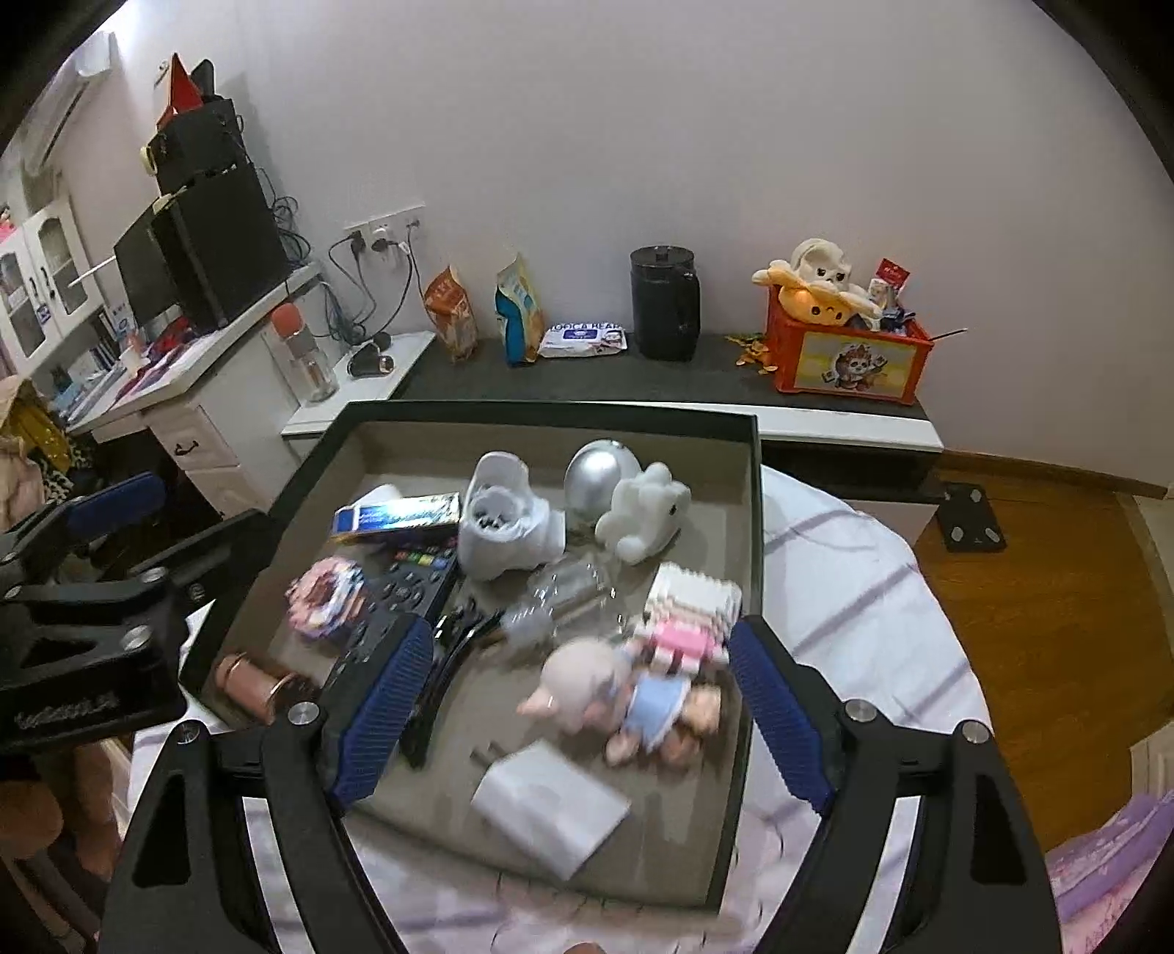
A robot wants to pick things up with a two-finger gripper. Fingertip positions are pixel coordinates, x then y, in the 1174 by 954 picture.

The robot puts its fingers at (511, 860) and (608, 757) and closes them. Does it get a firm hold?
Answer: Yes

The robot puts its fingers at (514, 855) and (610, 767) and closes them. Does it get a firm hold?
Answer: Yes

